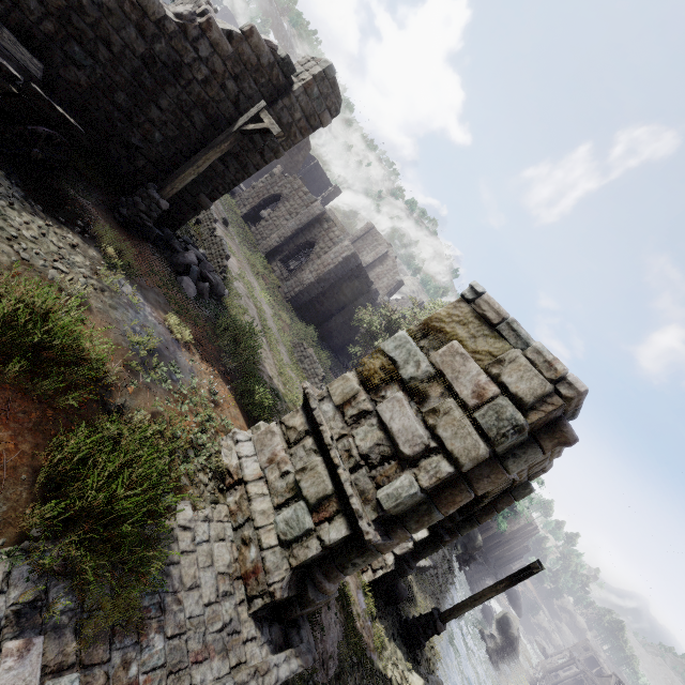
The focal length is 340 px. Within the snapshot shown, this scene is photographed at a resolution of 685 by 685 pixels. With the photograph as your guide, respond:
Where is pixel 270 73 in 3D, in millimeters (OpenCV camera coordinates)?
(-2017, -7516, 9562)

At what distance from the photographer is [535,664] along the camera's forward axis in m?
56.8

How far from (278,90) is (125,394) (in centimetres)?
945

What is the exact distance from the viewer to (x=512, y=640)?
114 ft

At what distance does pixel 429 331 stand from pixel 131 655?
19.4 feet

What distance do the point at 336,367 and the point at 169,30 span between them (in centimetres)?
2142

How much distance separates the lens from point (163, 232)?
35.1 ft

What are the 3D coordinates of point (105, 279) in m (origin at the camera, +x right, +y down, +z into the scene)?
(-4.61, -1.22, 6.66)

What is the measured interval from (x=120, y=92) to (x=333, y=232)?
55.3 feet

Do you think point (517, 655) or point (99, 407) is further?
point (517, 655)

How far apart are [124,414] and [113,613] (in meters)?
2.53

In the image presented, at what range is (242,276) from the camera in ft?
54.0

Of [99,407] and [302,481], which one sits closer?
[99,407]

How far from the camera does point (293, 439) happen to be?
6.59 meters

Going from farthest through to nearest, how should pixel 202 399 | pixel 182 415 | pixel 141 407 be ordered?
pixel 202 399, pixel 182 415, pixel 141 407

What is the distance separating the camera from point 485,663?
25734 millimetres

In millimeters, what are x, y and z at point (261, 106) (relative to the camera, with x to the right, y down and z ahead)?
(-2009, -5868, 8516)

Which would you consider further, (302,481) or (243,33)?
(243,33)

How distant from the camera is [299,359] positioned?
54.0ft

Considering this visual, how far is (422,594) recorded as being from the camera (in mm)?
16188

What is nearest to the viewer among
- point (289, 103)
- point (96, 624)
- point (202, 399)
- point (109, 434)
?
point (96, 624)

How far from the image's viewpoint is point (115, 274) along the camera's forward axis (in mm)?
7102

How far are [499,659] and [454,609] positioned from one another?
3001 cm
